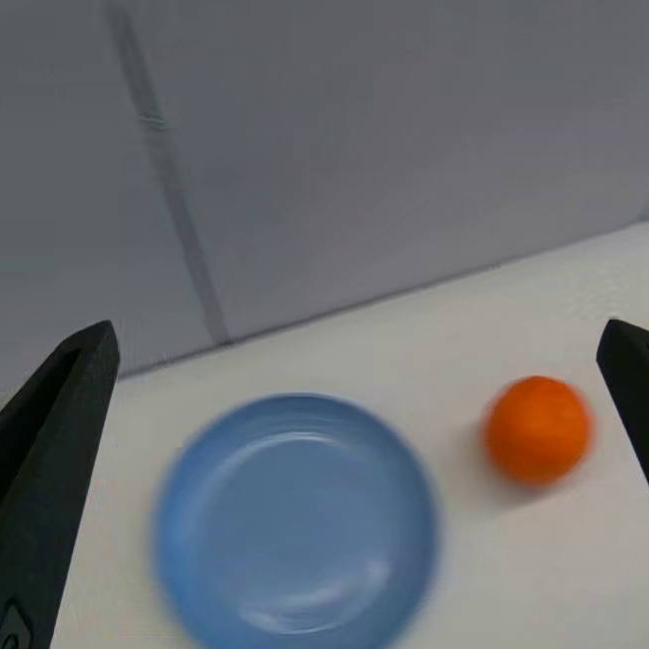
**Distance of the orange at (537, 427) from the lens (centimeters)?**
Approximately 42.8cm.

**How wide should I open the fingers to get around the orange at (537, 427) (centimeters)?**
Best guess: 7.4cm.

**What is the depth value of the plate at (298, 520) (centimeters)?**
The plate at (298, 520) sits about 46.9cm away.

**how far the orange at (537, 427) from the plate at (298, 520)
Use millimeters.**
~180mm

